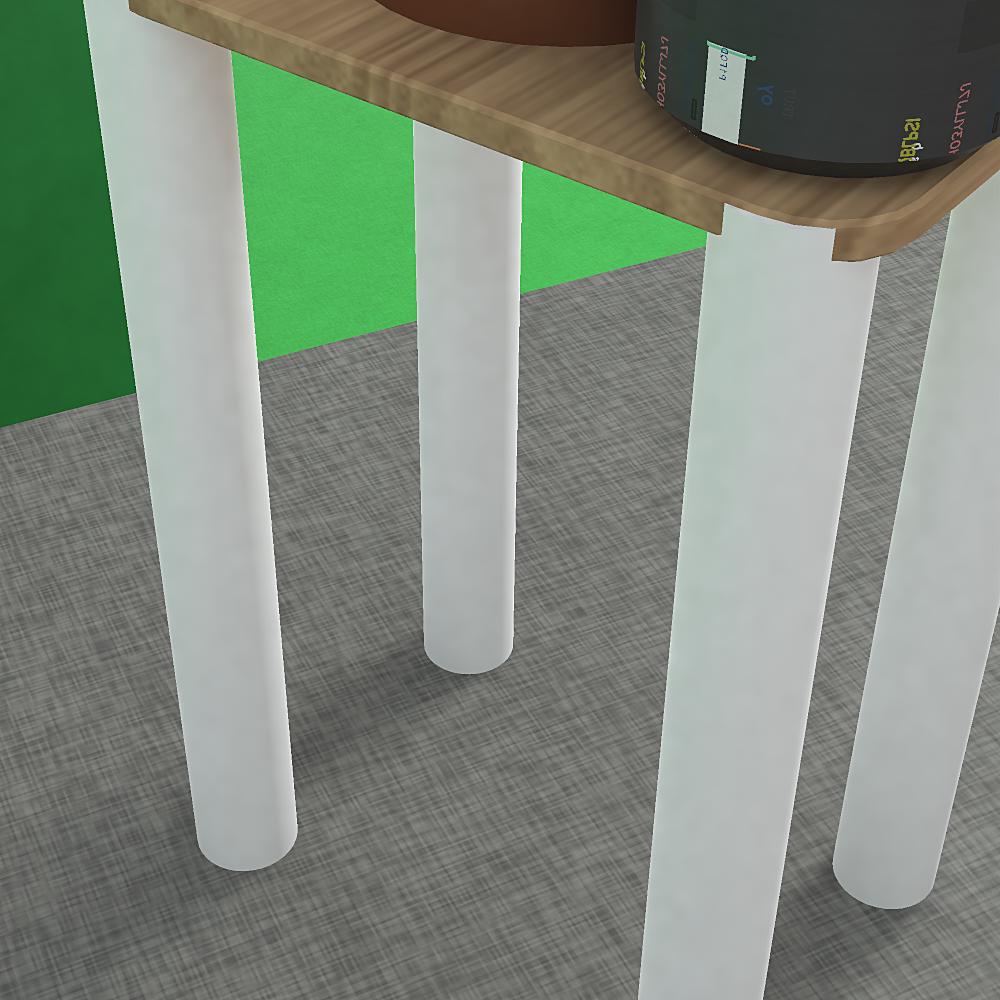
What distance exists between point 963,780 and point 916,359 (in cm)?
22.8

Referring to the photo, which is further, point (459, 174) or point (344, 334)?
point (344, 334)

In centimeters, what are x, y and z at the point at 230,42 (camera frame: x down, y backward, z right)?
(-8.8, -35.8, -5.2)

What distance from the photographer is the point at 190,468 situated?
0.444m

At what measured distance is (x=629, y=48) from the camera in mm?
345

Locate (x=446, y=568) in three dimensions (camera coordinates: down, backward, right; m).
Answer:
(0.021, -0.573, -0.016)

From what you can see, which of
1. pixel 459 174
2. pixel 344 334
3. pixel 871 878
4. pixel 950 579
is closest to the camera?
pixel 950 579

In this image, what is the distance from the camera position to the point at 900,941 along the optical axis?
0.517 metres

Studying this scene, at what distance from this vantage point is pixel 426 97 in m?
0.333

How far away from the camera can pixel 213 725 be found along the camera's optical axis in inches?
19.63

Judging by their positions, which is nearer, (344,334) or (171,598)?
(171,598)

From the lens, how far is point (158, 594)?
62.8 cm

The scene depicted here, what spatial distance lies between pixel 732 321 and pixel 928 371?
0.129m

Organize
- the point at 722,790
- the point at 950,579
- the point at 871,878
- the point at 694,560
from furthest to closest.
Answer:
the point at 871,878 > the point at 950,579 > the point at 722,790 > the point at 694,560

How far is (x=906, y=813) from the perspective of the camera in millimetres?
502

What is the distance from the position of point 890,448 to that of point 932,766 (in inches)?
8.90

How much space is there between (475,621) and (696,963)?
0.191 m

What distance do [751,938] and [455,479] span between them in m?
0.187

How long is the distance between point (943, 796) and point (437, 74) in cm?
26.2

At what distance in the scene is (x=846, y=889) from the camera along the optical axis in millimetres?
531

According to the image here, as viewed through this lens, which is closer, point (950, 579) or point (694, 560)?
point (694, 560)

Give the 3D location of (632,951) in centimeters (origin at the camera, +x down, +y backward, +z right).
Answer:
(12.4, -51.4, 3.6)

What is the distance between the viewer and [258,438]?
0.452 metres
